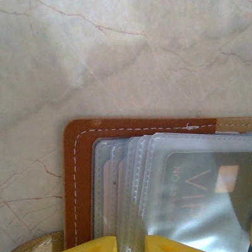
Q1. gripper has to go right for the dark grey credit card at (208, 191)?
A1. yes

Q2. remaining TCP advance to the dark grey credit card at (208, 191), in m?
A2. Around 0.009m forward.

